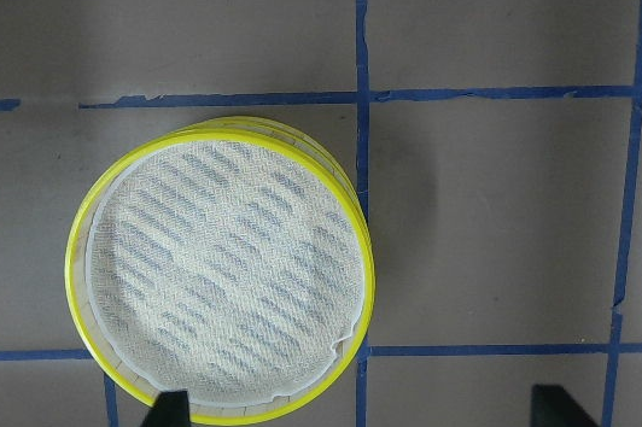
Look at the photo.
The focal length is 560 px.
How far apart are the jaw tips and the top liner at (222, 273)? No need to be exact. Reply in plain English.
Straight-line range from the fingertips to the top liner at (222, 273): 28cm.
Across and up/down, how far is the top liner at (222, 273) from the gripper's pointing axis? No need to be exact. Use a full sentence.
The in-plane displacement from the gripper axis to the top liner at (222, 273) amounts to 8cm to the left and 3cm down.
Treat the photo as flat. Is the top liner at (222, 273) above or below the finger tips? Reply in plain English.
In the photo, the top liner at (222, 273) is above the finger tips.
